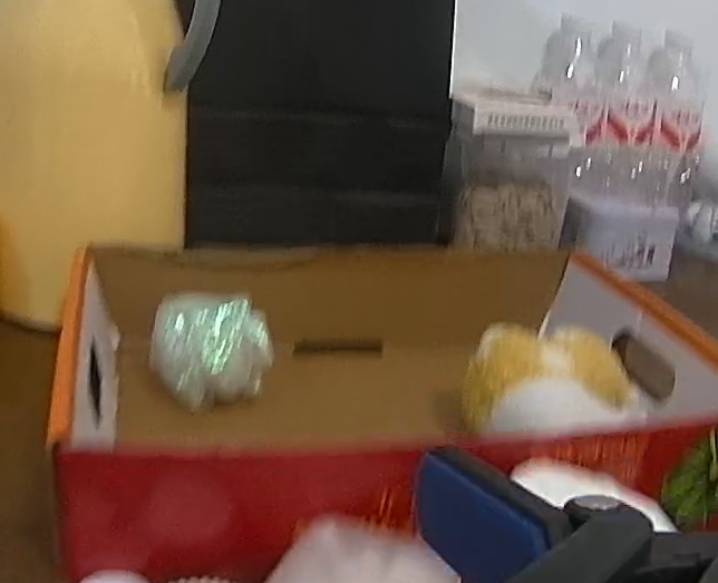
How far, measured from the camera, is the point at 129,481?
28.1 centimetres

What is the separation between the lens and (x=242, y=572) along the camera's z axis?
311 mm

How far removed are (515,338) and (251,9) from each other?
1.166 ft

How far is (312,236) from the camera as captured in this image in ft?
2.281

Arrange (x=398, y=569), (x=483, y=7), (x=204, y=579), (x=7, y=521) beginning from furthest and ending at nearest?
(x=483, y=7) > (x=7, y=521) > (x=204, y=579) > (x=398, y=569)

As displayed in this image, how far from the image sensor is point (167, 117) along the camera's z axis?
0.518m

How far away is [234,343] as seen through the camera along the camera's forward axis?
1.420 ft

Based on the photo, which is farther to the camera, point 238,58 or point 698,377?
point 238,58

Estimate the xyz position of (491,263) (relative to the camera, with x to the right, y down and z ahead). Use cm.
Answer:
(8.8, -1.8, 54.9)

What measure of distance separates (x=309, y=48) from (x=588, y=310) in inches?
11.86

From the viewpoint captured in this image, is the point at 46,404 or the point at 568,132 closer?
the point at 46,404

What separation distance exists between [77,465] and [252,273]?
0.809 ft

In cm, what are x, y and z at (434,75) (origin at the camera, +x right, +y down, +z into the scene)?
(6.6, -17.4, 66.8)

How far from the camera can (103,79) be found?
47.9cm

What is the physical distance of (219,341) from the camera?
431 millimetres

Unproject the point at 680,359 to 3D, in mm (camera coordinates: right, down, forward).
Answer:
(183, 39, 444)

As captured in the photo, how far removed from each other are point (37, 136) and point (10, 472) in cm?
22.0

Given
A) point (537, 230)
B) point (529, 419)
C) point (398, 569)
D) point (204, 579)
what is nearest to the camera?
point (398, 569)

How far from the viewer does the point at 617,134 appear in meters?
0.800

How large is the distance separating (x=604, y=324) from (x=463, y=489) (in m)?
0.408

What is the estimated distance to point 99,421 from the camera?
36.5 cm

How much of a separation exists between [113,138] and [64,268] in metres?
0.090

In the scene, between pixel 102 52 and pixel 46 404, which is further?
pixel 102 52
